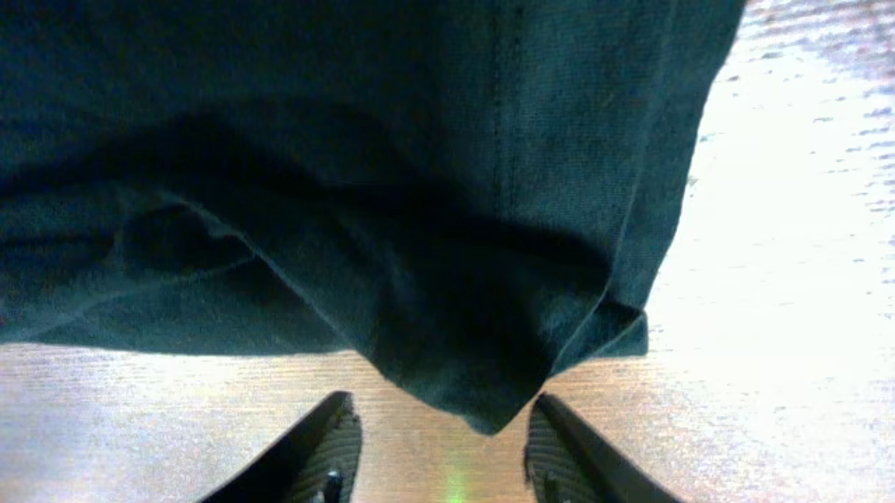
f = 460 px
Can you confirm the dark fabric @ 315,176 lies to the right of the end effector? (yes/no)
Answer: No
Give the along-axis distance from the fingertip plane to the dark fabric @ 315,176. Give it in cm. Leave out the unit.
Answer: 0.9
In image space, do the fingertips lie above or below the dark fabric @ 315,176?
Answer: Below
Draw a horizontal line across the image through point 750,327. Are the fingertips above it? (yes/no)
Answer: No
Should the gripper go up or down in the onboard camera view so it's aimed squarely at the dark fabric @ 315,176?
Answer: up
